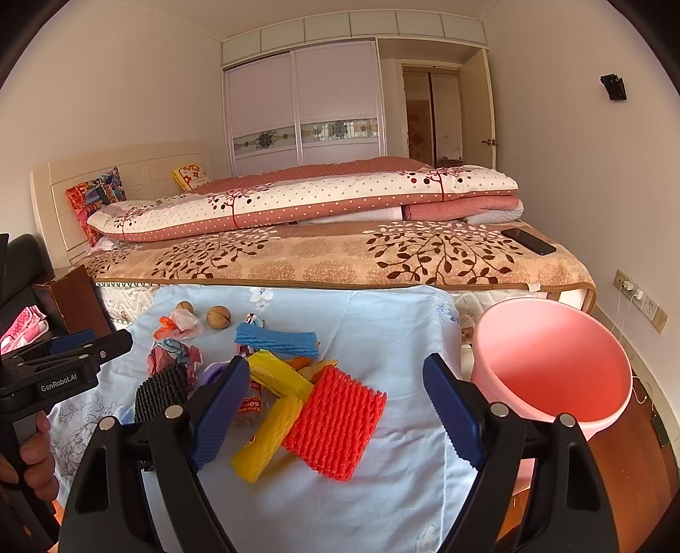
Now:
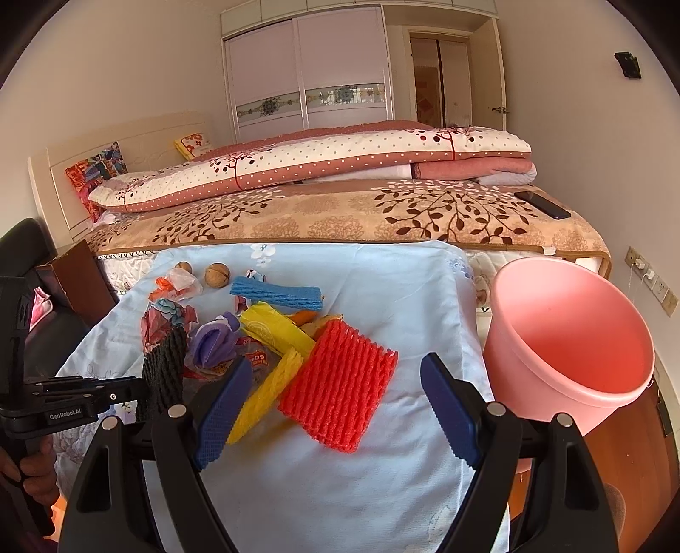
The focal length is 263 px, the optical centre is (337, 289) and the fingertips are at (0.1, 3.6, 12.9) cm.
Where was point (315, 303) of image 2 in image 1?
[311, 351]
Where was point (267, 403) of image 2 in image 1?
[273, 440]
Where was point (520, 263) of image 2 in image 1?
[504, 305]
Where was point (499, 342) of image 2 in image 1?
[480, 382]
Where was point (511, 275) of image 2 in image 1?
[494, 317]
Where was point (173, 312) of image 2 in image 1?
[178, 352]
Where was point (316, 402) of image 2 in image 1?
[314, 439]
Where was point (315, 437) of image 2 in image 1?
[315, 468]
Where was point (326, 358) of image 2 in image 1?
[322, 401]
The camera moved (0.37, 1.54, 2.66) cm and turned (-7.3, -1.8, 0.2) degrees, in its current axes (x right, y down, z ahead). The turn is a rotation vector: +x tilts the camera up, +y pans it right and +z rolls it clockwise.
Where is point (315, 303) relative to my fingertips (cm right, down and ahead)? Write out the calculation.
Same point in image 1: (311, 351)
Lens distortion: too large to triangulate
Depth ≈ 24.0 cm
Right of the camera = (x − centre x) × depth / focal length = (315 − 337) × 24.0 / 263 = -2.0 cm
Down from the camera = (y − centre y) × depth / focal length = (303 − 289) × 24.0 / 263 = 1.3 cm
From the fingertips = (right, down, depth) − fingertips = (-2.0, 1.3, 24.0) − (0.1, 3.6, 12.9) = (-2.1, -2.3, 11.1) cm
If I closed now, would that point be between the fingertips? no
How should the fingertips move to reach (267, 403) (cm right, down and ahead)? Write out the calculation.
Same point in image 1: (273, 440)
Lens distortion: too large to triangulate
Depth ≈ 14.9 cm
Right of the camera ≈ -4.4 cm
Down from the camera ≈ 7.2 cm
From the fingertips = (right, down, depth) − fingertips = (-4.4, 7.2, 14.9) − (0.1, 3.6, 12.9) = (-4.5, 3.6, 2.0) cm
If I closed now, would that point be between the fingertips? no
